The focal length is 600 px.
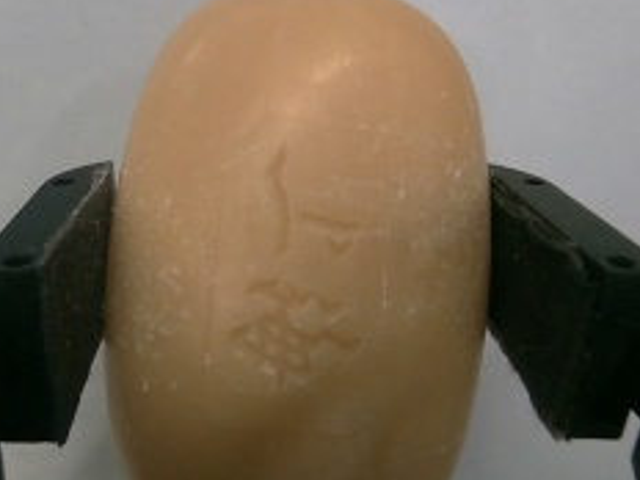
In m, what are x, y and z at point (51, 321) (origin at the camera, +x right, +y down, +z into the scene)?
(-0.034, 0.010, 0.072)

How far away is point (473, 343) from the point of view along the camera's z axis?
0.307ft

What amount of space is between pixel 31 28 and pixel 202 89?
0.232 feet

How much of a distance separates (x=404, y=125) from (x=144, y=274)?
0.141 feet

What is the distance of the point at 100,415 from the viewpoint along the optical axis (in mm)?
124

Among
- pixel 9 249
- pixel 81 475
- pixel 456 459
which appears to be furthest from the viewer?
pixel 81 475

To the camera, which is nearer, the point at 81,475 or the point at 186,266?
the point at 186,266

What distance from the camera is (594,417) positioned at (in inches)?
3.26

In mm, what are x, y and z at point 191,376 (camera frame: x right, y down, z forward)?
(-17, 18, 80)

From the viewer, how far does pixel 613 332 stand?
7.8 centimetres

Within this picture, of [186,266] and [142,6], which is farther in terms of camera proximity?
[142,6]

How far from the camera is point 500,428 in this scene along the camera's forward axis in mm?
132

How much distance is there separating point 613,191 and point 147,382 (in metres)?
0.11

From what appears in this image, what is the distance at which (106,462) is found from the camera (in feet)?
0.40

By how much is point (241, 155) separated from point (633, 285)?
0.05 m

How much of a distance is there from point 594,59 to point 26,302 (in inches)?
5.20

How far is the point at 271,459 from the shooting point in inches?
3.20

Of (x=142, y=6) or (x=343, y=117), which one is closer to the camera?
(x=343, y=117)

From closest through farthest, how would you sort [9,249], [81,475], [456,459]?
[9,249] < [456,459] < [81,475]

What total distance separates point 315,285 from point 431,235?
1.9 cm

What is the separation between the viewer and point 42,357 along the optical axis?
72 millimetres

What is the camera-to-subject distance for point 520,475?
5.17 inches

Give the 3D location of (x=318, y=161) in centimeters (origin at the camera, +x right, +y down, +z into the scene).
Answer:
(0.0, -1.1, 8.2)
